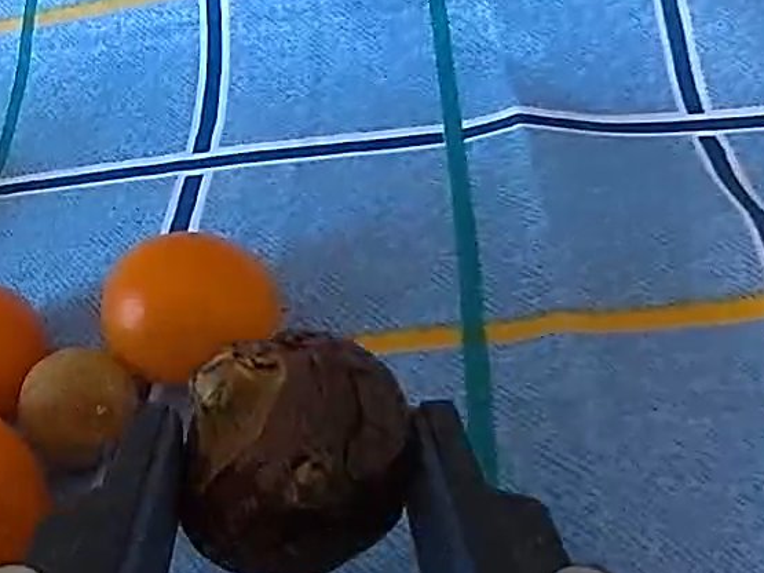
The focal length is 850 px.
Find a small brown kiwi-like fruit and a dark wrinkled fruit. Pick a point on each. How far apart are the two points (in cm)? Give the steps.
Small brown kiwi-like fruit: at (73, 405), depth ≈ 17.2 cm
Dark wrinkled fruit: at (295, 462), depth ≈ 10.5 cm
Gap across the image ≈ 4.7 cm
Depth gap = 17.2 − 10.5 = 6.7 cm
Straight-line distance = √(gap across the image² + depth gap²) = √(4.7² + 6.7²) = 8.2 cm
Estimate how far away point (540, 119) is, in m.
0.241
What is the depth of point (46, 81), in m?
0.307
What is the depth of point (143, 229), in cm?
24.4
